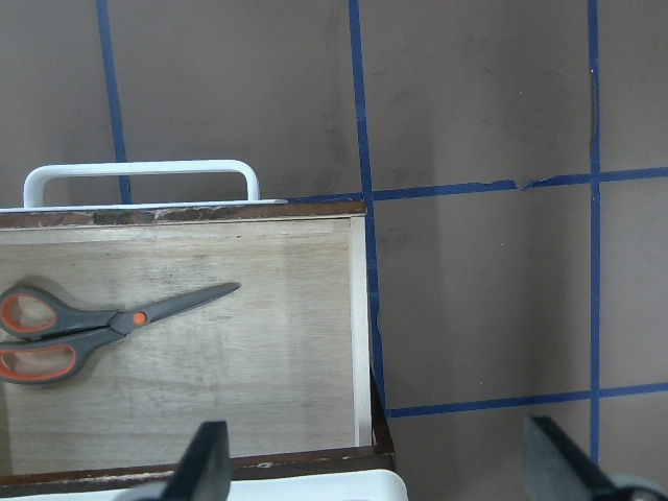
The left/right gap between the gripper fingers and the handle located at (40, 176) measures 22.3 cm to the left.
The handle located at (40, 176) lies ahead of the gripper tips, along the gripper axis, by 19.2 cm.
